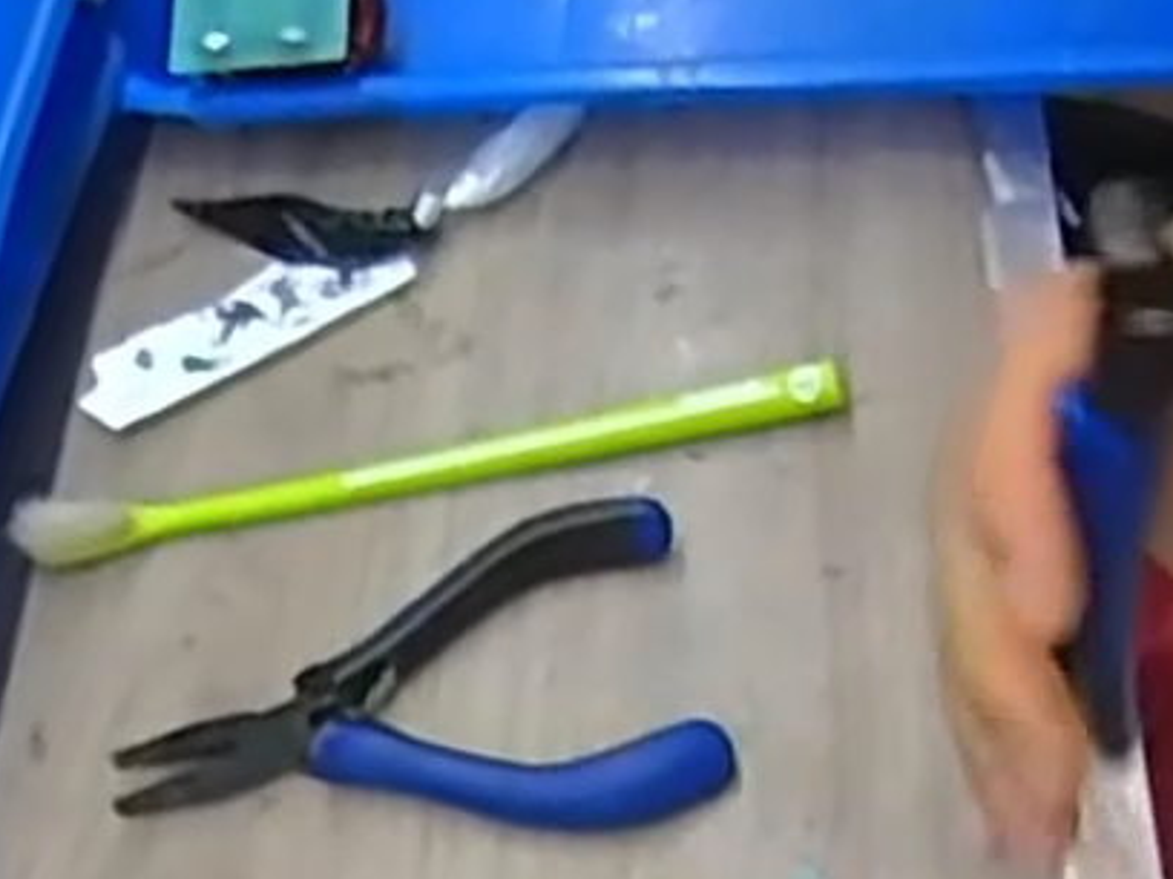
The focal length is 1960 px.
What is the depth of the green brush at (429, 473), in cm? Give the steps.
Opposite edges: (11, 544), (848, 391)
True size parallel to the image plane: about 19.3 cm
Size in the image = sqrt((848 - 11)^2 + (544 - 391)^2) = 851 px
Depth = focal length * true size / size in the image = 1960 * 19.3 / 851 = 44.5 cm
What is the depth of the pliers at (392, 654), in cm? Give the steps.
Opposite edges: (119, 811), (665, 510)
True size parallel to the image plane: about 13.1 cm
Size in the image = sqrt((665 - 119)^2 + (811 - 510)^2) = 623 px
Depth = focal length * true size / size in the image = 1960 * 13.1 / 623 = 41.2 cm
